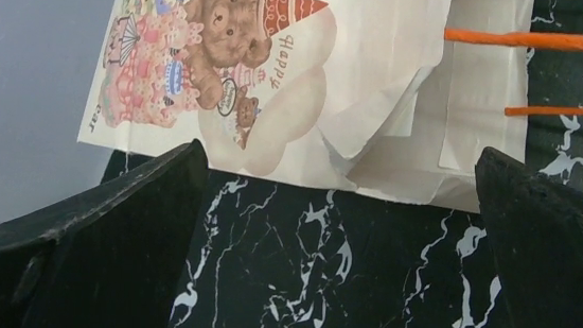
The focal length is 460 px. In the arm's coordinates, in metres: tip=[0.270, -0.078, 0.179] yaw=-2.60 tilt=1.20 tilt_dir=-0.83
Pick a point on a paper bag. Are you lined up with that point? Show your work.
Paper bag: at (328, 20)
Going straight down, the gripper lands at: (391, 171)
Offset right in the image ≈ -0.026 m
Offset up in the image ≈ 0.068 m
Image right, in the arm's axes = (cos(yaw), sin(yaw)) = (cos(-2.60), sin(-2.60)) = (-0.857, -0.516)
Image up, in the arm's axes = (-sin(yaw), cos(yaw)) = (0.516, -0.857)
Move = offset right · image right + offset up · image up = -0.026 · (-0.857, -0.516) + 0.068 · (0.516, -0.857) = (0.057, -0.045) m
Goal = tip + move = (0.270, -0.078) + (0.057, -0.045) = (0.327, -0.123) m
Distance to move = √(0.057² + (-0.045)²) = 0.073 m
Lined up (within 0.02 m)? 0.073 ≥ 0.02, so no
